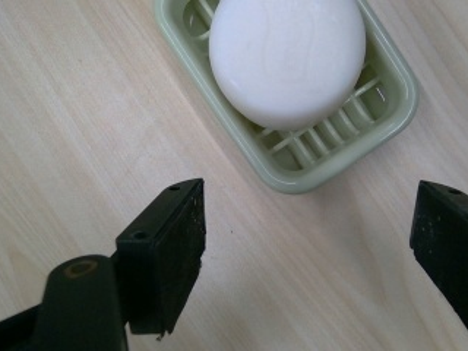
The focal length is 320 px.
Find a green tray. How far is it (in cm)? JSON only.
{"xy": [296, 158], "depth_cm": 17.0}
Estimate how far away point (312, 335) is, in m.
0.184
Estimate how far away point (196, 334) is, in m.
0.187
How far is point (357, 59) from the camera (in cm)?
12.6
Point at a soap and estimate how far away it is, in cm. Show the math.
Location: (287, 44)
Opposite edges: (211, 65), (361, 65)
Apparent size = 361 - 211 = 150 px
Physical size ≈ 6.1 cm
Distance = focal length · physical size / apparent size = 320 · 6.1 / 150 = 13.0 cm
